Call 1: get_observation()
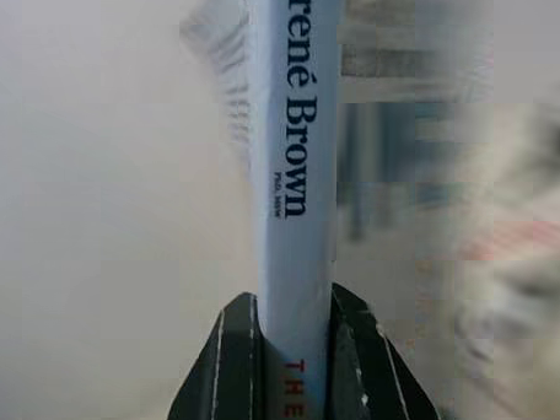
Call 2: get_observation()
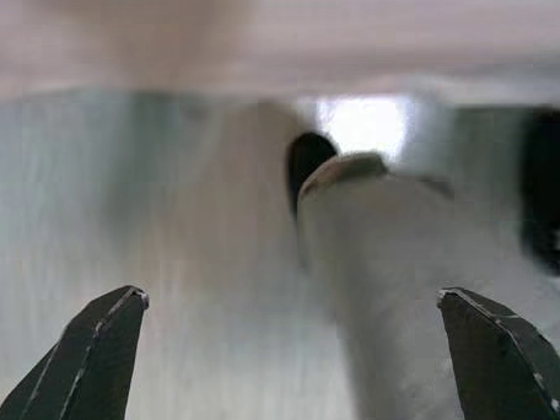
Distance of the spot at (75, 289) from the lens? 0.623 m
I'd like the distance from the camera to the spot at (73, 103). 0.566 m
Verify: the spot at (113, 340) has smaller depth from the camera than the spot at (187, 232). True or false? true
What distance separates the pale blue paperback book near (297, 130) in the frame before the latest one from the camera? 0.075 m
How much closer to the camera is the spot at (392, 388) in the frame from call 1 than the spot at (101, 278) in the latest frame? 0.545 m
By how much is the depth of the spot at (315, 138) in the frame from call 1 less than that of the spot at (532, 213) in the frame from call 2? 0.506 m
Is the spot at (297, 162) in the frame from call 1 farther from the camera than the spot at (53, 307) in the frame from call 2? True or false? false
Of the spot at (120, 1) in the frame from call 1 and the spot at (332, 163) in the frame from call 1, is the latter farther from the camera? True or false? false
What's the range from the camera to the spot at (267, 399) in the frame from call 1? 0.085 m
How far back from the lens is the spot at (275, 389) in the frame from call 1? 0.084 m
